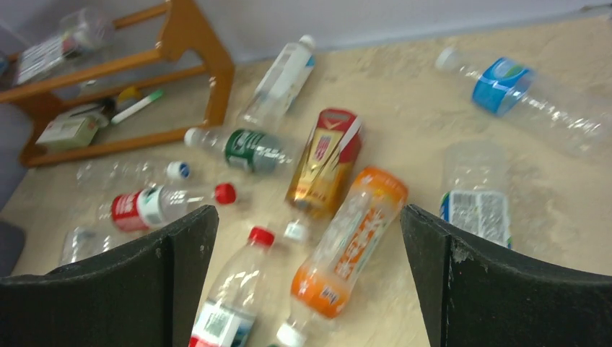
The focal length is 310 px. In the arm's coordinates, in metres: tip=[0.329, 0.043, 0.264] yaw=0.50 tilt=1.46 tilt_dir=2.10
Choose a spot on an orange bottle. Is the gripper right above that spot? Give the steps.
Orange bottle: pixel (353, 242)
Where the gripper would land: (383, 304)
Gap right in the picture ≈ -0.017 m
Gap up in the picture ≈ 0.054 m
Picture right, in the arm's axes = (cos(yaw), sin(yaw)) = (cos(0.50), sin(0.50)) = (0.878, 0.479)
Picture up, in the arm's axes = (-sin(yaw), cos(yaw)) = (-0.479, 0.878)
Move = gap right × picture right + gap up × picture up = -0.017 × (0.878, 0.479) + 0.054 × (-0.479, 0.878) = (-0.041, 0.039) m
New position = tip + move = (0.329, 0.043) + (-0.041, 0.039) = (0.288, 0.082) m
Length of the move = √((-0.041)² + 0.039²) = 0.057 m
Lined up (within 0.02 m)? 0.057 ≥ 0.02, so no
